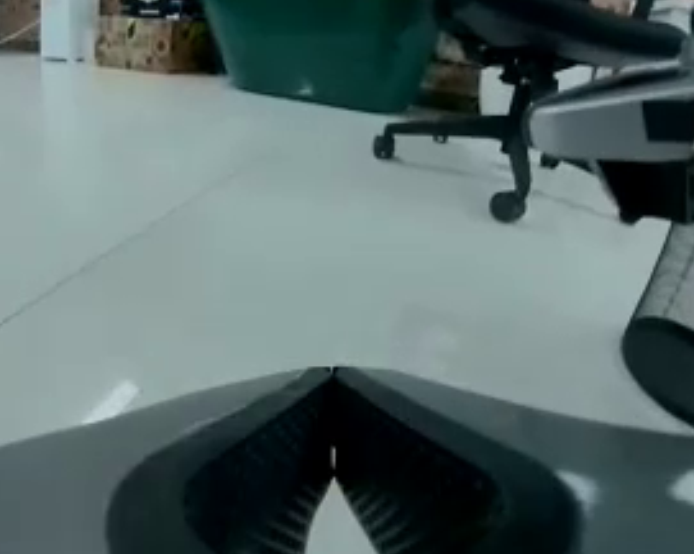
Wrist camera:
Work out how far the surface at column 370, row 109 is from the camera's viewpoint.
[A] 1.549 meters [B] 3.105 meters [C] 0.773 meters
[A]
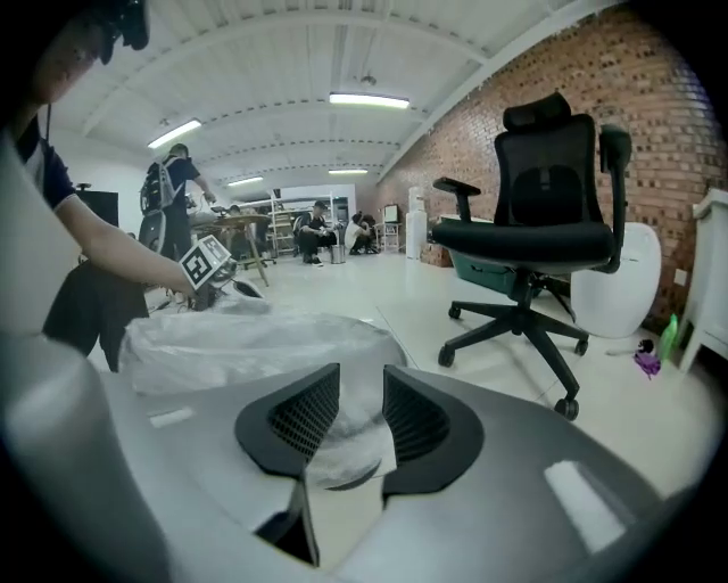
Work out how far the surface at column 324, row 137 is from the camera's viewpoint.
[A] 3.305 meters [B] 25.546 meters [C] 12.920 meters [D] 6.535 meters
[A]
